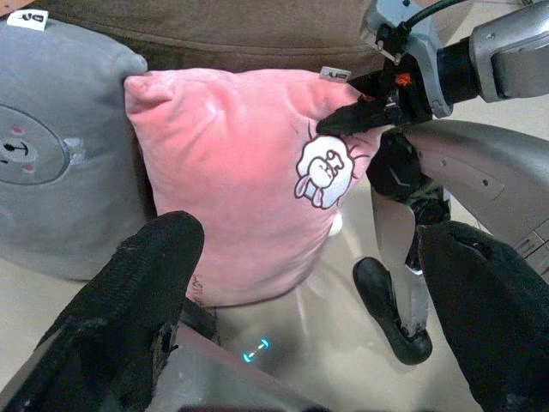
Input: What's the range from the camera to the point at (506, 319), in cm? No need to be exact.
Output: 7
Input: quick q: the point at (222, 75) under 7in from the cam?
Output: No
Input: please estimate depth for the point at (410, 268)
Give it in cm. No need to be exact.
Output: 52
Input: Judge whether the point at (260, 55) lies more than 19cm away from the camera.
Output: Yes
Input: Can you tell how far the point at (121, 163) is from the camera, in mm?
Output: 329
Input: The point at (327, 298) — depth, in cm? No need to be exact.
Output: 68
